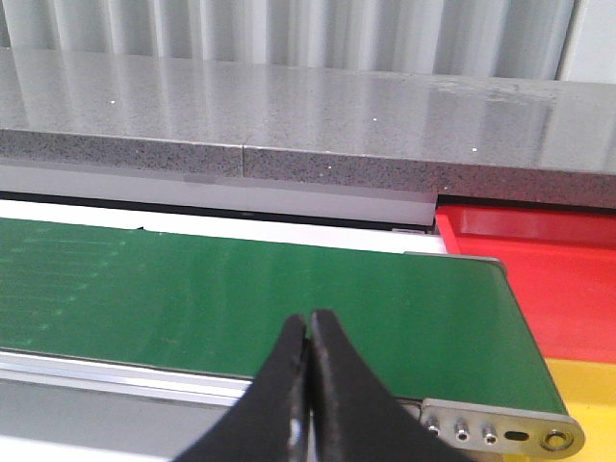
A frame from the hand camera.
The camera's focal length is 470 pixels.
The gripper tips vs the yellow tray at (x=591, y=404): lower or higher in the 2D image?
In the 2D image, the gripper tips appear higher than the yellow tray at (x=591, y=404).
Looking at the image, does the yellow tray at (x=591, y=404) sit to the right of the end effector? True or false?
true
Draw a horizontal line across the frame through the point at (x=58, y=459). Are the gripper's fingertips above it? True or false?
True.
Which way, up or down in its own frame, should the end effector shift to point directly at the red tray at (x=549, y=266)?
In gripper coordinates, the vertical direction toward the red tray at (x=549, y=266) is down.
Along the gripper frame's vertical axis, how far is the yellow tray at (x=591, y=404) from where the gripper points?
The gripper's vertical error to the yellow tray at (x=591, y=404), expressed in its own frame, is 15.9 cm down.
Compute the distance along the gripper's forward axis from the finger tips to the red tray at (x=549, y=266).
The fingertips would come level with the red tray at (x=549, y=266) after a forward move of 33.7 cm.
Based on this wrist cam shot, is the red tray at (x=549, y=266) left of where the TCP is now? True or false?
false
